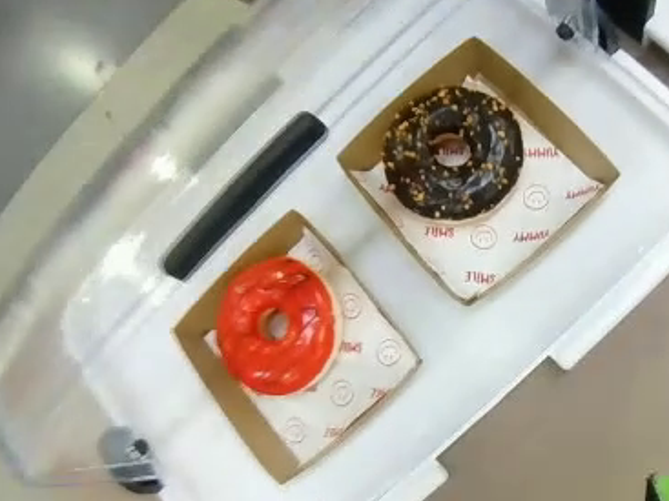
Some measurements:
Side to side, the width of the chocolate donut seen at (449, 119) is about 91 millimeters.
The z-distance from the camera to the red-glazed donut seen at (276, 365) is 431 millimeters.
